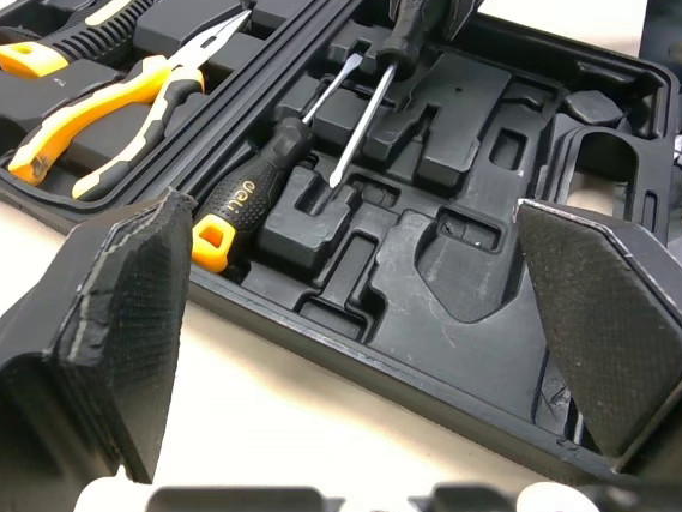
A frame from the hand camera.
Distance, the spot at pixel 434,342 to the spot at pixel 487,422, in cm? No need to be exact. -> roughly 3 cm
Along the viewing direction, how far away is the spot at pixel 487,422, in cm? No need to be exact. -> Roughly 15 cm from the viewpoint.
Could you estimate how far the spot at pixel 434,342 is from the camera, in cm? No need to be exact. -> Estimated at 18 cm.
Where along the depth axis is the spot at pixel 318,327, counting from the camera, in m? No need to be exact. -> It's about 0.17 m away.
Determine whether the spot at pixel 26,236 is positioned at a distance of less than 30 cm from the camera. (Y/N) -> Y
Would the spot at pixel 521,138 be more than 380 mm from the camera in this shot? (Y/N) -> N
